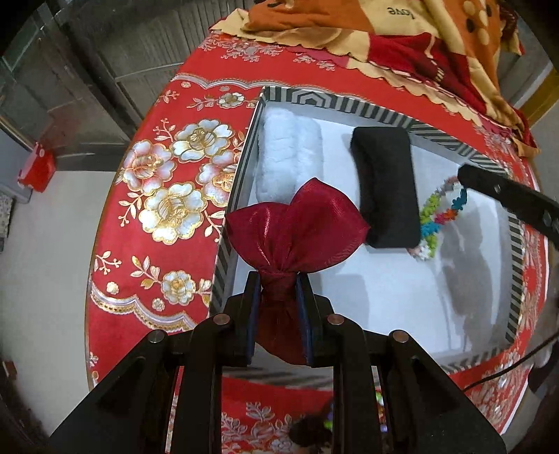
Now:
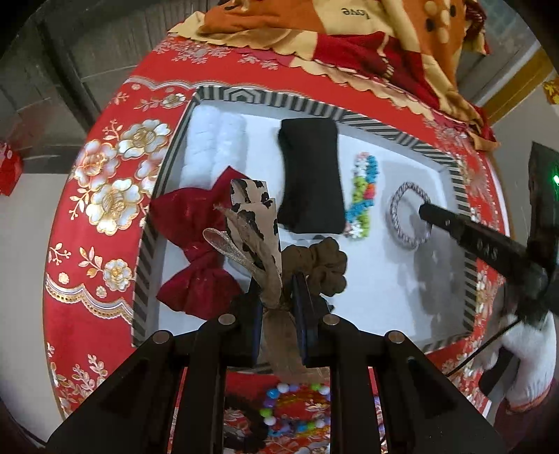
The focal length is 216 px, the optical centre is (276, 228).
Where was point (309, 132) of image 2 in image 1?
[385, 142]
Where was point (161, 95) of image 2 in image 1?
[216, 94]
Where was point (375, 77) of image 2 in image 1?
[427, 81]
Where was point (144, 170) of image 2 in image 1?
[206, 174]
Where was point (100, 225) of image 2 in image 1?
[156, 233]
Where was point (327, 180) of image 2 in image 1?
[405, 193]
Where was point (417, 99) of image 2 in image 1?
[466, 103]
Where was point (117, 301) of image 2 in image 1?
[177, 314]
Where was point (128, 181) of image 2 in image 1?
[188, 185]
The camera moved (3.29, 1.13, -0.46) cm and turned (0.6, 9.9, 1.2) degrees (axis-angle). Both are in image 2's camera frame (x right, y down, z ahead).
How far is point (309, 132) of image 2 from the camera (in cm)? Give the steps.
Same point in image 1: (385, 142)
Lens distortion: too large to triangulate
Depth ≈ 17.1 cm
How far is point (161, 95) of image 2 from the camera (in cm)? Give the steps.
Same point in image 1: (216, 94)
Lens distortion: too large to triangulate
Depth ≈ 19.9 cm
